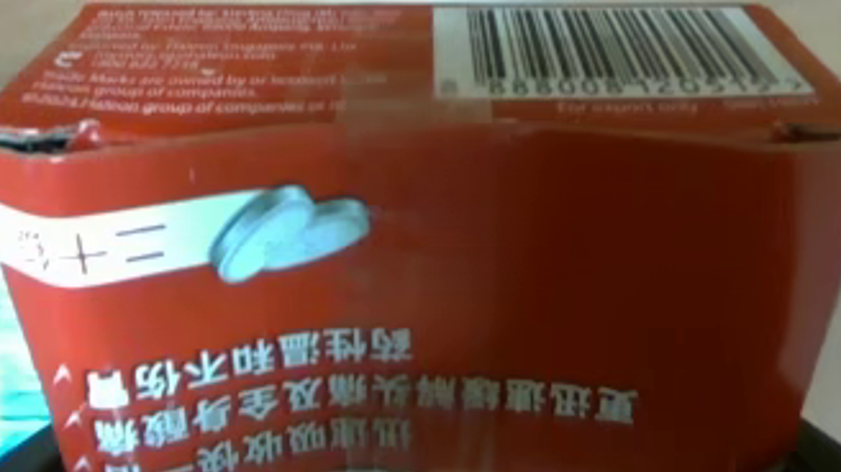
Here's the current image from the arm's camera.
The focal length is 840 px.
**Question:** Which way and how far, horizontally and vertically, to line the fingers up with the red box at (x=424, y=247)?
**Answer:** 1 millimetre to the right, 36 millimetres up

